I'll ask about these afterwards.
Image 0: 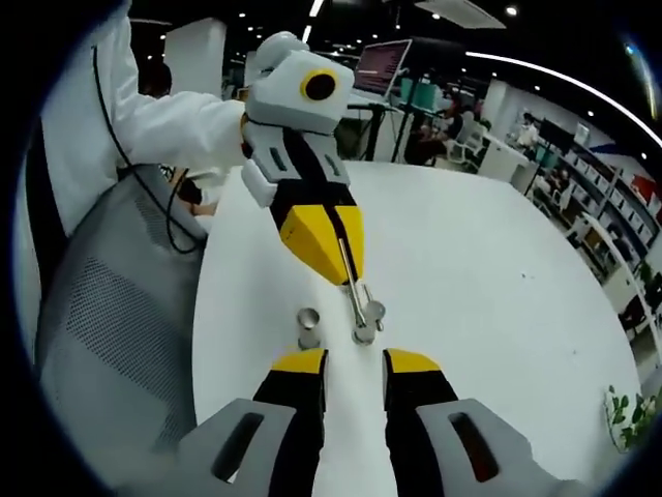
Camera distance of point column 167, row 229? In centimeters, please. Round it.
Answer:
23
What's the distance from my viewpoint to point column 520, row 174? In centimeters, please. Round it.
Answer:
260
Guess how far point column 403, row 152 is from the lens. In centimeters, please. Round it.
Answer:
207
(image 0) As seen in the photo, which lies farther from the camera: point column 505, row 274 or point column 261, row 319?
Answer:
point column 505, row 274
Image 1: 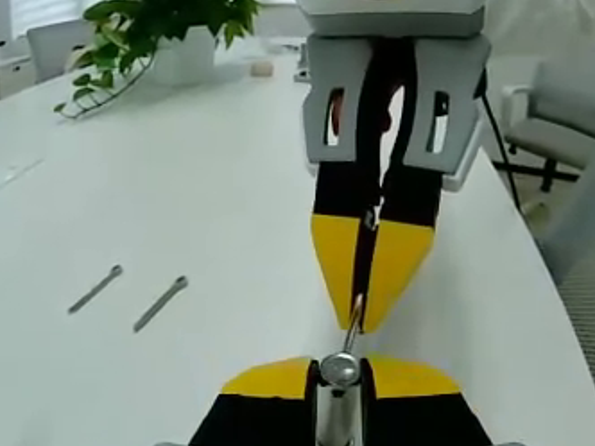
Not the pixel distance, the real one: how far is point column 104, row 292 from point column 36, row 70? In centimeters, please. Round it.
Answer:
146
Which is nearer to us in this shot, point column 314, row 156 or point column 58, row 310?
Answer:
point column 314, row 156
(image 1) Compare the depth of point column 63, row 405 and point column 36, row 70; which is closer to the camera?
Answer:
point column 63, row 405
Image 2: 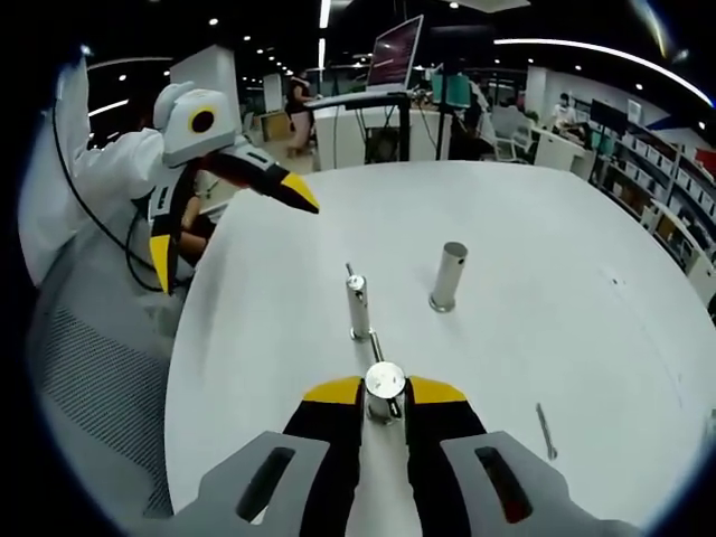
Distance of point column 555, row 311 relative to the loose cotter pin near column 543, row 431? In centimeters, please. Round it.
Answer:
13
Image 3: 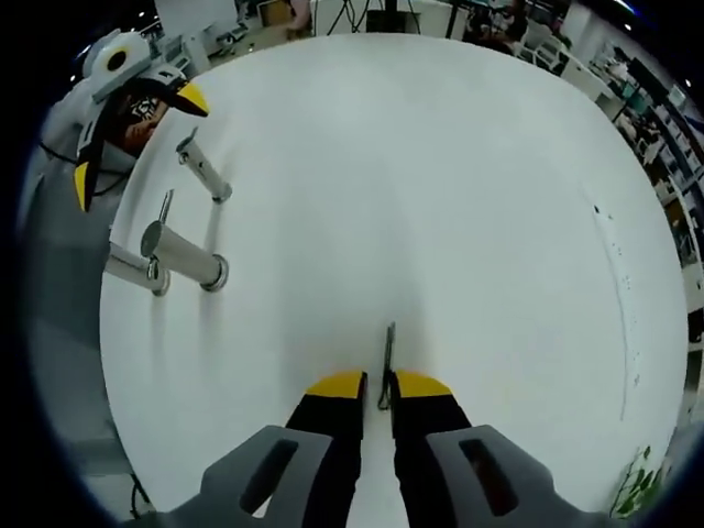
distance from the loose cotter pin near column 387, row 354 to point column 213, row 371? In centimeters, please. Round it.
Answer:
11
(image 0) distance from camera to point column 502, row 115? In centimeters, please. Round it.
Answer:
345
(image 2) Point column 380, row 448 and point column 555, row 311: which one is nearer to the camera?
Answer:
point column 380, row 448
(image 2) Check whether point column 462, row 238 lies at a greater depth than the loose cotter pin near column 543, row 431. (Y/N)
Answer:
Y
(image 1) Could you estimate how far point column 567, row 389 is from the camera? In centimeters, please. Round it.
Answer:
16
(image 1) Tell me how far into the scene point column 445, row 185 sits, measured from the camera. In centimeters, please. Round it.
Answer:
14
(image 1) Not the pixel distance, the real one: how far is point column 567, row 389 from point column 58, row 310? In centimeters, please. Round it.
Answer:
31
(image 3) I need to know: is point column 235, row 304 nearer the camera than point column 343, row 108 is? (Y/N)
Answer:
Y
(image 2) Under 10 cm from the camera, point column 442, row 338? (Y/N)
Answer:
N
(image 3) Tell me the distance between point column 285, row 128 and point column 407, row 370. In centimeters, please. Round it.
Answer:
22
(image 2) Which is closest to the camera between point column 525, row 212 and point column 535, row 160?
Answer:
point column 525, row 212
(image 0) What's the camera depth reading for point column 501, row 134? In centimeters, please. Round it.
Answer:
363
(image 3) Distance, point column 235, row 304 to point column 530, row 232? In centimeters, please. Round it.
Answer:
22
